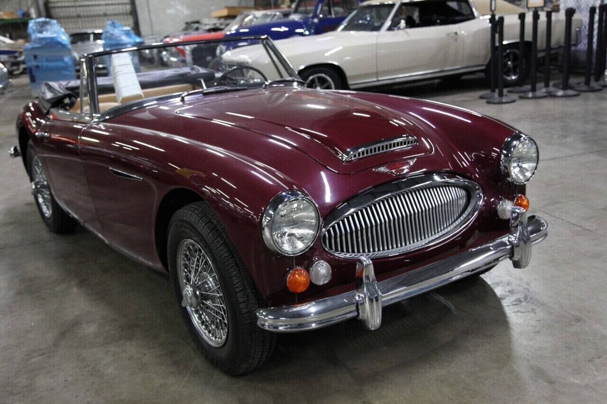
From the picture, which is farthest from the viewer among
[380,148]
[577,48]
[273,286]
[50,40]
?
[50,40]

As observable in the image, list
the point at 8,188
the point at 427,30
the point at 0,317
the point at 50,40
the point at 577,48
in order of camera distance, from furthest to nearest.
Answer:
1. the point at 50,40
2. the point at 577,48
3. the point at 427,30
4. the point at 8,188
5. the point at 0,317

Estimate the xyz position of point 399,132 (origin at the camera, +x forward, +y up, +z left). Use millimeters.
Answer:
(2410, 287, -398)

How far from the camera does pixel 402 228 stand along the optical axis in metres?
2.17

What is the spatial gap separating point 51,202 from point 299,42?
15.3ft

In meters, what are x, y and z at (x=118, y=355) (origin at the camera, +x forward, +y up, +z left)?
(2.46, -0.65, 0.78)

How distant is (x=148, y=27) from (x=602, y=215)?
70.6 feet

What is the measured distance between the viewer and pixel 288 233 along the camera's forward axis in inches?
74.1

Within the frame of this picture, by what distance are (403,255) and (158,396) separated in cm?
105

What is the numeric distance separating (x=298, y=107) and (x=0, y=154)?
5301mm

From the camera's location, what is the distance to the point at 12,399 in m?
2.22

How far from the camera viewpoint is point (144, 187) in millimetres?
2418

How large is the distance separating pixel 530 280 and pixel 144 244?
1833 mm

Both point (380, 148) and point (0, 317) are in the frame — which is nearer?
point (380, 148)

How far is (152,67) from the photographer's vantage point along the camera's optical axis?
4.15 m

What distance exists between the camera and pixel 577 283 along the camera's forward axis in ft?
9.00

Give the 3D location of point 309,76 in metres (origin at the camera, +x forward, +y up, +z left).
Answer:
(7.54, 1.64, -0.08)

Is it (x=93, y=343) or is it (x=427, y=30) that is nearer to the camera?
(x=93, y=343)

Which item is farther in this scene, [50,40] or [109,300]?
[50,40]

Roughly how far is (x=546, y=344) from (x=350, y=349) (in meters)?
0.77

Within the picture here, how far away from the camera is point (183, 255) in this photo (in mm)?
2332

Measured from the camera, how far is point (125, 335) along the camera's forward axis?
2615mm

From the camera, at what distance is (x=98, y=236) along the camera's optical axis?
3121 mm
